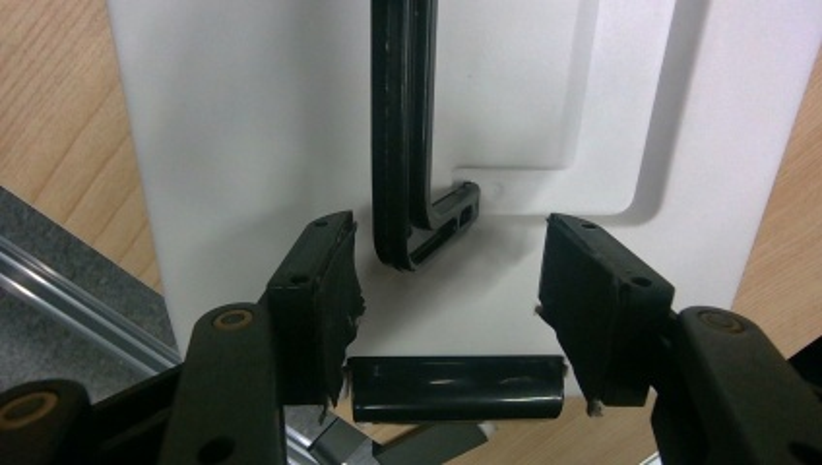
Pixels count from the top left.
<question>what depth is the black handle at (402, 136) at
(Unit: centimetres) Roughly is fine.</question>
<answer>About 7 centimetres.</answer>
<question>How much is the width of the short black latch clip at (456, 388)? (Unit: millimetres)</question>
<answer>About 21 millimetres.</answer>
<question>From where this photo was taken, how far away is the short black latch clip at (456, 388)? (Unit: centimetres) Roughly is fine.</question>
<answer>About 14 centimetres.</answer>
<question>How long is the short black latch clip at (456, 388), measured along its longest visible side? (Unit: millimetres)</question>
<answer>About 68 millimetres.</answer>
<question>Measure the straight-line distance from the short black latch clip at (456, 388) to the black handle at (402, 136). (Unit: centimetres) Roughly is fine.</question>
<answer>About 9 centimetres.</answer>
